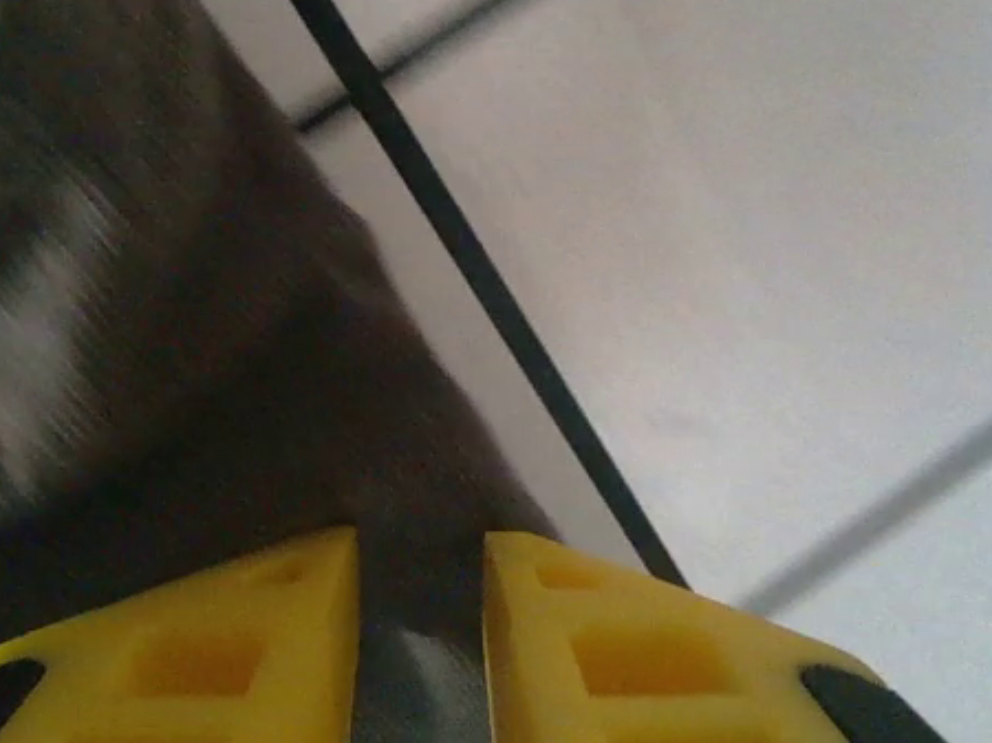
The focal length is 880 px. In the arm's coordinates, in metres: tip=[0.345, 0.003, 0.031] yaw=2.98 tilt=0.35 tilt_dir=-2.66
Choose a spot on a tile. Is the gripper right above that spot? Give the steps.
Tile: at (781, 170)
Where the gripper would land: (421, 572)
Error right in the image ≈ 0.055 m
Error up in the image ≈ 0.038 m
Image right, in the arm's axes = (cos(yaw), sin(yaw)) = (cos(2.98), sin(2.98)) = (-0.987, 0.161)
Image up, in the arm's axes = (-sin(yaw), cos(yaw)) = (-0.161, -0.987)
Move = error right × image right + error up × image up = 0.055 × (-0.987, 0.161) + 0.038 × (-0.161, -0.987) = (-0.060, -0.029) m
Target = tip + move = (0.345, 0.003) + (-0.060, -0.029) = (0.285, -0.026) m
Length of the move = √((-0.060)² + (-0.029)²) = 0.067 m
Lined up (within 0.02 m)? 0.067 ≥ 0.02, so no
